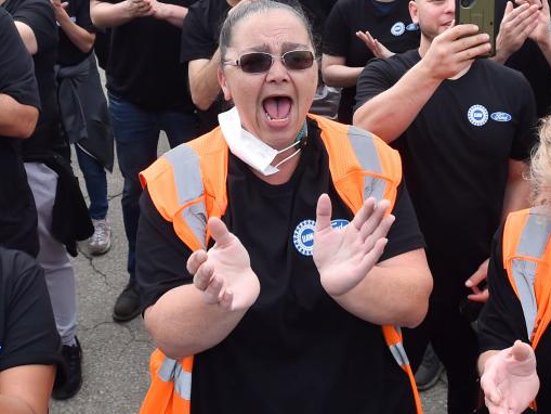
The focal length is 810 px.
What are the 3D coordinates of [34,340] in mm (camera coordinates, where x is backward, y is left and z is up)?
(-2131, 628, -348)

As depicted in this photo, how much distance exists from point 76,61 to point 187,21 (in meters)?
1.13

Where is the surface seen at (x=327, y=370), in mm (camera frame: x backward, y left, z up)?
(-2094, -134, -420)

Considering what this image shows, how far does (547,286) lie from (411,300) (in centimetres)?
36

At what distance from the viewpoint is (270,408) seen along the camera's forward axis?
6.85 feet

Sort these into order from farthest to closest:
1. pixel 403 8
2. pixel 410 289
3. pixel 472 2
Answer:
pixel 403 8, pixel 472 2, pixel 410 289

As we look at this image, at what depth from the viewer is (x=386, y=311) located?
201 cm

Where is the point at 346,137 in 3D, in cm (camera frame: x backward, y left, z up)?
(-221, -20, 19)

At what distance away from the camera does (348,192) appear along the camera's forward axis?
2.12 metres

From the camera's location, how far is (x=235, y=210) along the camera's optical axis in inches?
82.3

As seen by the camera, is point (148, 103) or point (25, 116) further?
point (148, 103)

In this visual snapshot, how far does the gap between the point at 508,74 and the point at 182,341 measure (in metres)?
1.88

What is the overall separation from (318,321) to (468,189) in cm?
130

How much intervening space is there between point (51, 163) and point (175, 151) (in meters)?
2.03

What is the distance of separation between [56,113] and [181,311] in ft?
8.64

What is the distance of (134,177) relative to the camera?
4.78m

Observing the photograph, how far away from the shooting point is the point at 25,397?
206 centimetres

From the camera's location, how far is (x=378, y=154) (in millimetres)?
2202

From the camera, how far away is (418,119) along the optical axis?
3.11 meters

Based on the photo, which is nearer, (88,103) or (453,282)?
(453,282)

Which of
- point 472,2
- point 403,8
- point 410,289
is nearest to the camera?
point 410,289

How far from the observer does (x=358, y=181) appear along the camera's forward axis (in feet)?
6.99
